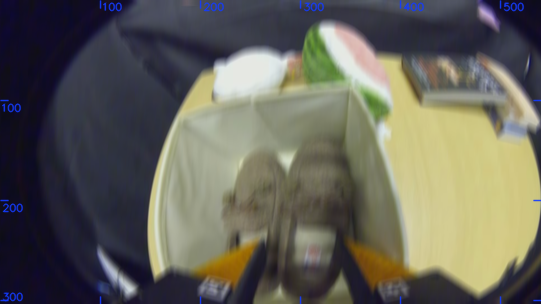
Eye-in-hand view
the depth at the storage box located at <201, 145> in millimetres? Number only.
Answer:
215
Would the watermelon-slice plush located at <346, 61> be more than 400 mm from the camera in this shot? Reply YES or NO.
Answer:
NO
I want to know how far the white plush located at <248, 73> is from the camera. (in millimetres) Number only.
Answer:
307
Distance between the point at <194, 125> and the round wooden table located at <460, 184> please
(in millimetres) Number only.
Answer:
429
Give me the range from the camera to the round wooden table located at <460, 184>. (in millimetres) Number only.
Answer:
173
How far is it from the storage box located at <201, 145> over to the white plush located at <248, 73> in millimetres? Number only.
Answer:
188
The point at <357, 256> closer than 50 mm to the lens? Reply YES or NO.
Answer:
NO
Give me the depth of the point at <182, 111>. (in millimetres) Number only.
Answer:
488
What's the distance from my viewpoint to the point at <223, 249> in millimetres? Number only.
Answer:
196
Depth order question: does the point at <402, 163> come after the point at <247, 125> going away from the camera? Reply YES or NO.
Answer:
YES
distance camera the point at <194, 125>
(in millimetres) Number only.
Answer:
197
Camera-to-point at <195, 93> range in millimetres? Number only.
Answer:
518
